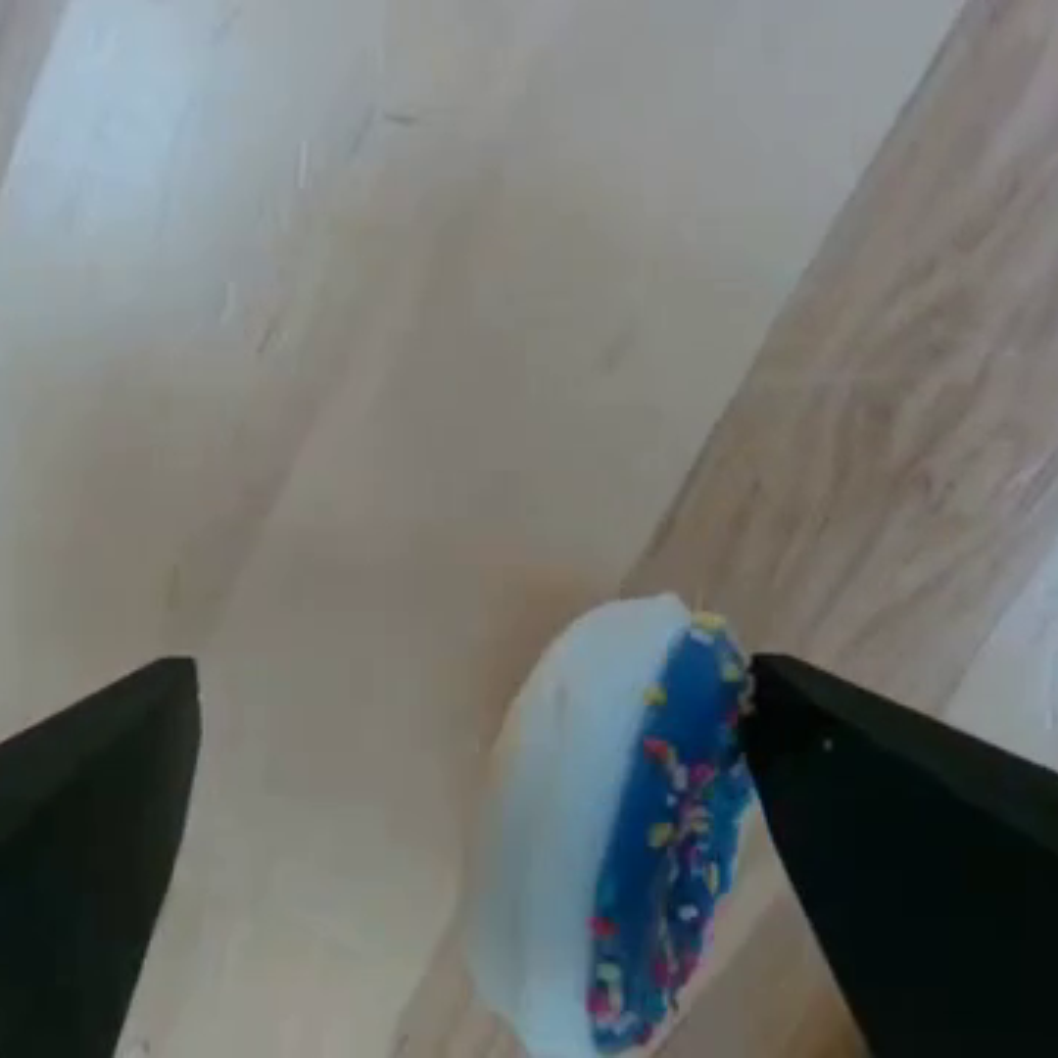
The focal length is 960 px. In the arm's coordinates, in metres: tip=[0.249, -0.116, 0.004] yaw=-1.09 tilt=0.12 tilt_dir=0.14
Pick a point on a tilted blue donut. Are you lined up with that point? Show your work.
Tilted blue donut: pixel (639, 839)
Where the gripper would land: (468, 669)
Offset right in the image ≈ 0.015 m
Offset up in the image ≈ -0.009 m
Image right, in the arm's axes = (cos(yaw), sin(yaw)) = (cos(-1.09), sin(-1.09)) = (0.462, -0.887)
Image up, in the arm's axes = (-sin(yaw), cos(yaw)) = (0.887, 0.462)
Move = offset right * image right + offset up * image up = 0.015 * (0.462, -0.887) + (-0.009) * (0.887, 0.462) = (-0.001, -0.017) m
New position = tip + move = (0.249, -0.116) + (-0.001, -0.017) = (0.248, -0.133) m
Distance to move = sqrt((-0.001)^2 + (-0.017)^2) = 0.017 m
Lined up (within 0.02 m)? 0.017 < 0.02, so yes
